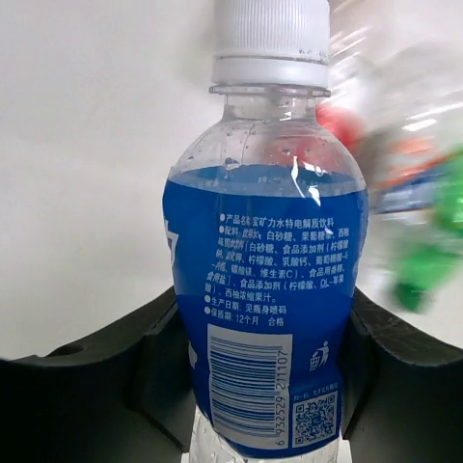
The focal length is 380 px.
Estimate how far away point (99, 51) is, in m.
0.281
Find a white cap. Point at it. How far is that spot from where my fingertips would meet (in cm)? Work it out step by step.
Where the fingertips would meet: at (267, 278), depth ≈ 14.9 cm
White cap: at (270, 40), depth ≈ 8.5 cm
Ahead = object depth - fingertip depth = 8.5 - 14.9 = -6.4 cm
Right of the fingertips ≈ 0.3 cm
Down from the fingertips ≈ -6.1 cm
Total distance = sqrt(ahead^2 + right^2 + down^2) = sqrt((-6.4)^2 + 0.3^2 + (-6.1)^2) = 8.8 cm
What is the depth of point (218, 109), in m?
0.309
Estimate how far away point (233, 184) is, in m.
0.080
